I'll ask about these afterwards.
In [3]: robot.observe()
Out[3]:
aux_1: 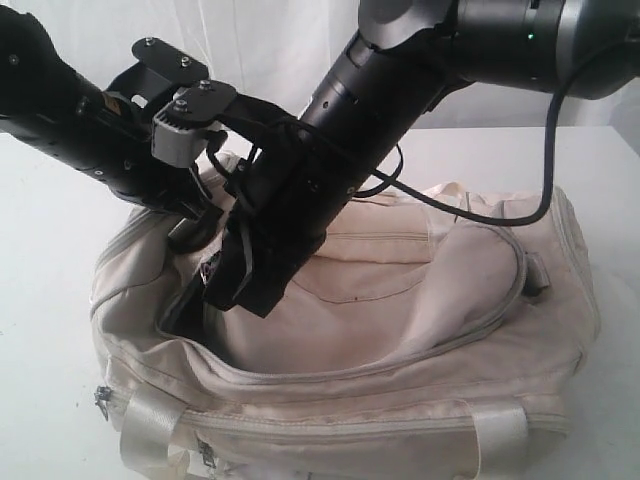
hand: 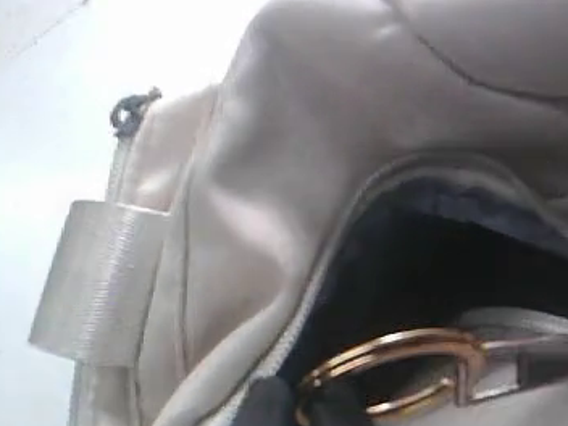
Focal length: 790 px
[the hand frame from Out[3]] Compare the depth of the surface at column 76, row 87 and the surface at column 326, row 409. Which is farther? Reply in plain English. The surface at column 76, row 87.
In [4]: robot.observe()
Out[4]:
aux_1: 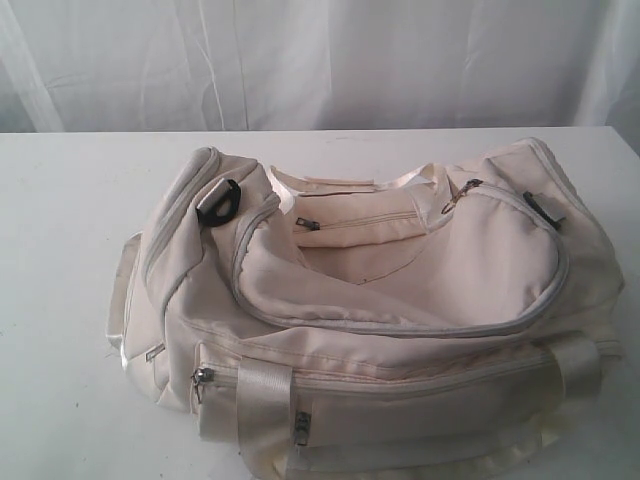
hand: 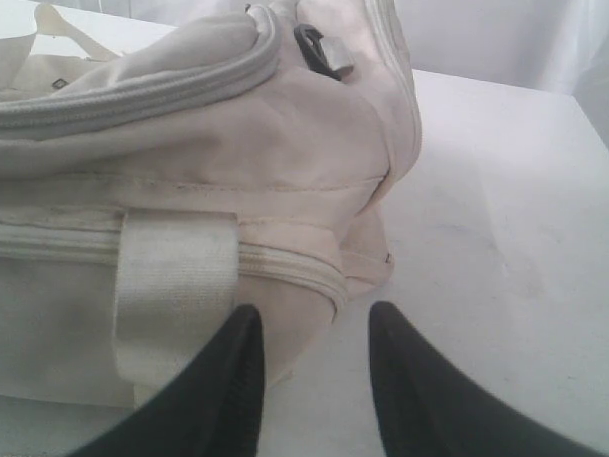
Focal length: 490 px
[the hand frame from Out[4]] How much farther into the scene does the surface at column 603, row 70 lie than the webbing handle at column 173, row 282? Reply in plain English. Roughly 49.7 cm.
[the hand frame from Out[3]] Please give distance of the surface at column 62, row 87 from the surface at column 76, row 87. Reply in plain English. I get 0.7 cm.
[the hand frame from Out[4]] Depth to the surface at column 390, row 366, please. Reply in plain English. 9.5 cm.
